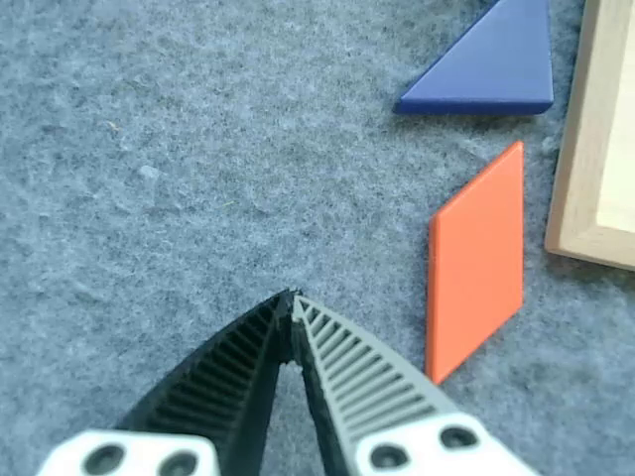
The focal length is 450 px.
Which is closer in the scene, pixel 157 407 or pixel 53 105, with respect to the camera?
pixel 157 407

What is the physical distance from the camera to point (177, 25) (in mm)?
141

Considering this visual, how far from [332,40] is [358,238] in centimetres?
6.3

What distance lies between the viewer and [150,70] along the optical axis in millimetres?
140

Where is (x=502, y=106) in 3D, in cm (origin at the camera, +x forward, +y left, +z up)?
(13.2, -5.4, 3.9)

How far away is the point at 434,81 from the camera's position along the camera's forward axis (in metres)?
0.131

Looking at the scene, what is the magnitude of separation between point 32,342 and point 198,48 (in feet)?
0.335

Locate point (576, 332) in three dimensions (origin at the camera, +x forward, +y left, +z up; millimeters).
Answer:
(134, -77, -28)

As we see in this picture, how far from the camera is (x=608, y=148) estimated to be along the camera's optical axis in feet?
0.445

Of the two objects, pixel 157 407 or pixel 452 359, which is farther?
pixel 452 359

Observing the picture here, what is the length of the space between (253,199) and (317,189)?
20mm

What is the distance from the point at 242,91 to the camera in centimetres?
14.0

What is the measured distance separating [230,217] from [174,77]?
0.047 meters

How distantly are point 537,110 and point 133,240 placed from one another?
4.99 inches

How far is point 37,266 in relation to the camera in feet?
0.441

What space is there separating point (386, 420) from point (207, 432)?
0.032 m

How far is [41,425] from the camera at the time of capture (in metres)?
0.130

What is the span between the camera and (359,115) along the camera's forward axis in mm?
139

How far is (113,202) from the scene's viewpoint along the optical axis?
136 mm

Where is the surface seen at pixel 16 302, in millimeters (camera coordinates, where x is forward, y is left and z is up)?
(133, 89, -19)

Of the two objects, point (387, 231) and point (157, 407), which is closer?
point (157, 407)
